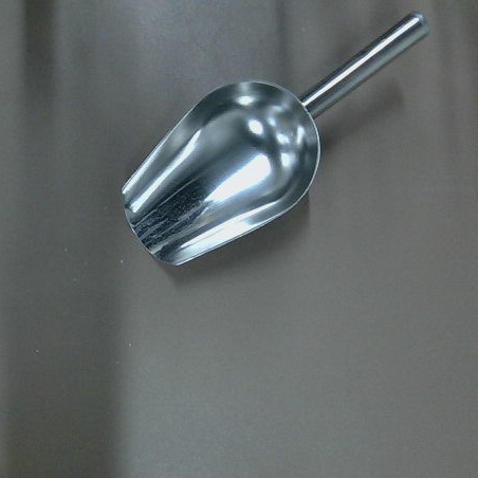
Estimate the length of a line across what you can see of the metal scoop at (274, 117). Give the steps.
Physical size ≈ 7.6 cm
Opposite edges: (253, 82), (312, 180)
Size in the image = √((312 − 253)² + (180 − 82)²) = 114 px
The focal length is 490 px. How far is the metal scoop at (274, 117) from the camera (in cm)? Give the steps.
Depth = focal length × physical size / size in the image = 490 × 7.6 / 114 = 32.7 cm
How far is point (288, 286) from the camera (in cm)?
36.0
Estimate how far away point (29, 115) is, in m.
0.371
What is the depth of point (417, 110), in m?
0.363
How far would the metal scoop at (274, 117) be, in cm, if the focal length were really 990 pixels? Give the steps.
Depth = focal length × physical size / size in the image = 990 × 7.6 / 114 = 66.0 cm
